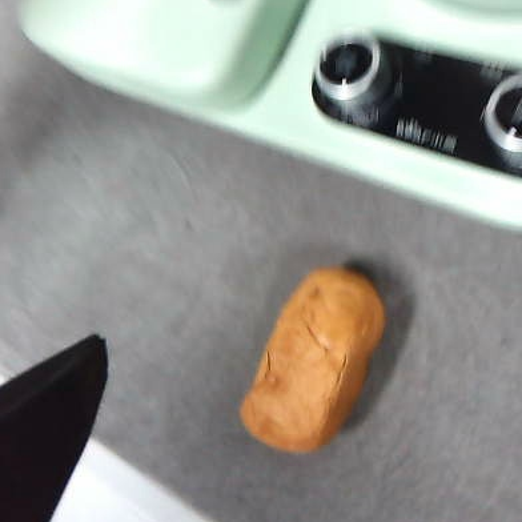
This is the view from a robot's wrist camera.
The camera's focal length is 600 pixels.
- the orange-brown oblong potato separation from fingertips: 16.1 cm
